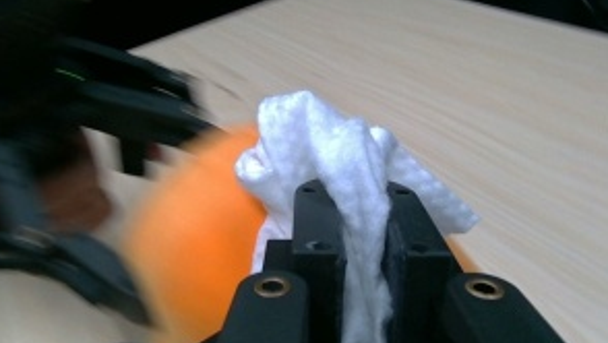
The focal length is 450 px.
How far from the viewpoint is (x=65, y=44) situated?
178 mm

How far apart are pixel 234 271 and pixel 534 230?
231 mm

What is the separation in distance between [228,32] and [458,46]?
27.7 centimetres

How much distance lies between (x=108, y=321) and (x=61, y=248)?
12.9cm

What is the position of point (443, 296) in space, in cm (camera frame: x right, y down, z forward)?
(2.3, 2.1, 7.4)

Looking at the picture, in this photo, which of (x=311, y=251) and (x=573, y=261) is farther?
(x=573, y=261)

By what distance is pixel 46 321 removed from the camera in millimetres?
253

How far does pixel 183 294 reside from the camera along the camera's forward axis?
9.6 cm

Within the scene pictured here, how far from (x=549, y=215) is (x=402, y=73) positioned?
0.210 metres

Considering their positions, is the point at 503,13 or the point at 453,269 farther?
the point at 503,13

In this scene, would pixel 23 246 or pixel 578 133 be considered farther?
pixel 578 133

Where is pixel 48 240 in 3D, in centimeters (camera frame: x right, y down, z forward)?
(-8.0, 2.2, 13.9)

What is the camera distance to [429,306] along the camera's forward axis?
7.4 cm

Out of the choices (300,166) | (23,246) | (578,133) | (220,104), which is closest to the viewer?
(300,166)

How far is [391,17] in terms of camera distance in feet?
1.812

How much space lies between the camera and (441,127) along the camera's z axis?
36.3 cm

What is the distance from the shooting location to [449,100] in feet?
1.289

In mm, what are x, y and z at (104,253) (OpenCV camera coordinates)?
(-63, 26, 142)

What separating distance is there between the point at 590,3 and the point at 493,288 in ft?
5.637

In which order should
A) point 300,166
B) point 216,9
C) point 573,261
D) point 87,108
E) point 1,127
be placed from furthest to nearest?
point 216,9 → point 573,261 → point 87,108 → point 1,127 → point 300,166

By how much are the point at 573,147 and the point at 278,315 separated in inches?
13.21

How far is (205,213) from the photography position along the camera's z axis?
0.337ft

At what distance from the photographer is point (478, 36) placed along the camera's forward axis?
488mm
